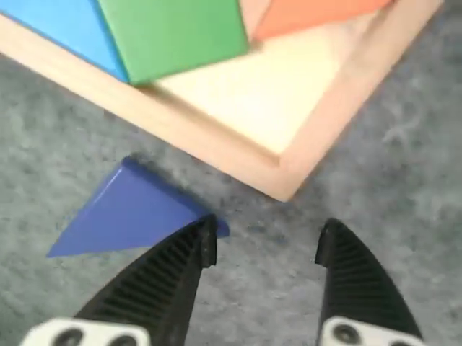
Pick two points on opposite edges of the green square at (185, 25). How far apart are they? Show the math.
Real size ≈ 3.5 cm
Edges: (116, 42), (240, 12)
Size in the image = √((240 - 116)² + (42 - 12)²) = 128 px
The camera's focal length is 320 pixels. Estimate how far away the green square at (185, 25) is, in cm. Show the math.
Distance from the camera = focal length × real size / size in the image = 320 × 3.5 / 128 = 8.8 cm
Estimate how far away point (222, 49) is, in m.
0.092
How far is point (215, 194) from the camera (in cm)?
12.2
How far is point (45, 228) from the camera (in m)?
0.130
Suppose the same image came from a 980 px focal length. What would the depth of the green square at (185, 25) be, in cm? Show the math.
Distance from the camera = focal length × real size / size in the image = 980 × 3.5 / 128 = 26.8 cm
